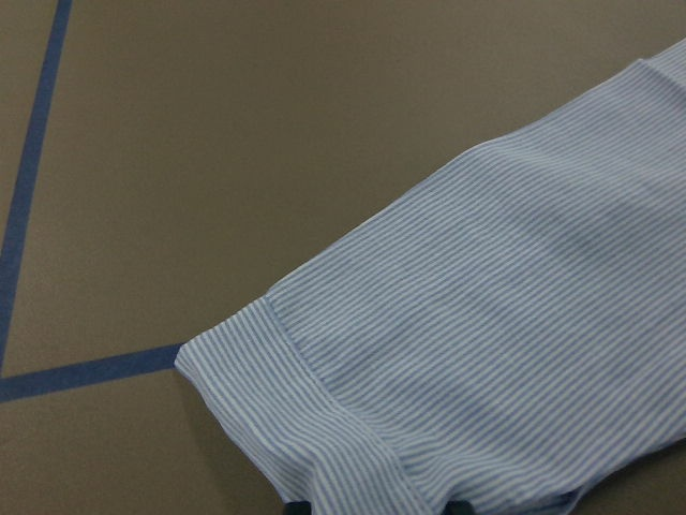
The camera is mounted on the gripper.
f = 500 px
How much more distant than the surface at column 306, row 490 is the surface at column 455, row 69?
0.126 metres

How much more distant than the surface at column 340, row 262 is the surface at column 333, row 84?
0.067 metres

How much more distant than the surface at column 551, row 488 is the surface at column 392, row 276?
0.049 metres

Check whether the distance from the camera to the surface at column 54, row 487 exceeds 0.36 metres. Yes or no?
no

Next, the distance between the surface at column 333, row 84 and the surface at column 306, row 490.
0.211 metres

The surface at column 455, row 69 and the surface at column 392, row 276: distance?
0.144 metres

